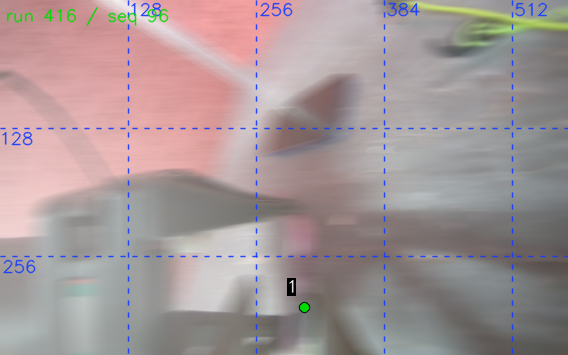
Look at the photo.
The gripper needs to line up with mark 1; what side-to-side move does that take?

Right 1.2 centimeters.

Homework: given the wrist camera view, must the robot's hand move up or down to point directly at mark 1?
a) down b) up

a

